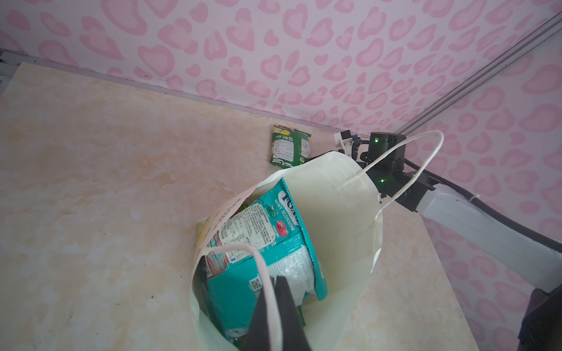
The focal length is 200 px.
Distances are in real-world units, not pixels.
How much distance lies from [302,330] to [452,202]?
0.403 metres

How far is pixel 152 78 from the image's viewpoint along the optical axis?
0.487m

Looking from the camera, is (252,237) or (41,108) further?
(41,108)

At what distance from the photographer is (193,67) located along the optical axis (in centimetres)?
48.1

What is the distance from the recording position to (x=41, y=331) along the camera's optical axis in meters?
0.254

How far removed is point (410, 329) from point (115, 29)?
0.924m

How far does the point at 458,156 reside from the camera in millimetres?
684

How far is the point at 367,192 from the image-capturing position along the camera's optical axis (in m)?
0.283

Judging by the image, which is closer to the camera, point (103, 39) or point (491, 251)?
point (491, 251)

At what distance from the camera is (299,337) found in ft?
0.197

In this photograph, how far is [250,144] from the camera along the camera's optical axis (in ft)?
1.737

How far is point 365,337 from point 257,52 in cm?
66.1

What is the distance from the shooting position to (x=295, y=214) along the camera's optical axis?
22.5cm

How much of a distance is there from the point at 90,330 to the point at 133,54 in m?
0.483

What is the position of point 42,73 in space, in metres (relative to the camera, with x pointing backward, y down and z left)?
(-0.387, -0.189, 0.455)

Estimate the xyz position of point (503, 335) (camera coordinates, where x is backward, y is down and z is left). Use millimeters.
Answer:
(-571, 435, -669)

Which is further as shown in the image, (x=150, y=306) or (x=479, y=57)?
(x=479, y=57)
